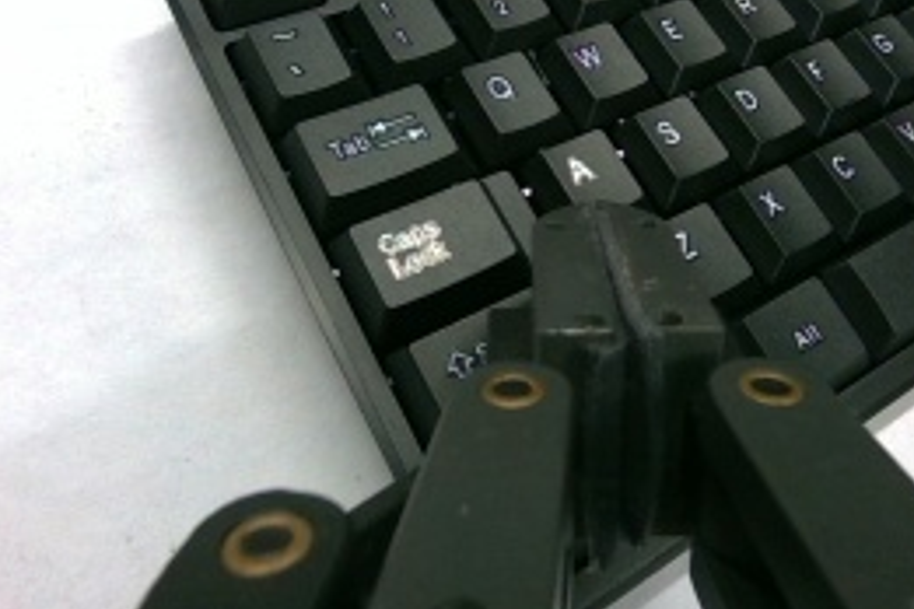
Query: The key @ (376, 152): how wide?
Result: 18mm.
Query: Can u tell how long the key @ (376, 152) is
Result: 25mm.
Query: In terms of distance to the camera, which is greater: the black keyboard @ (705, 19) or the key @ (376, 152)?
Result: The black keyboard.
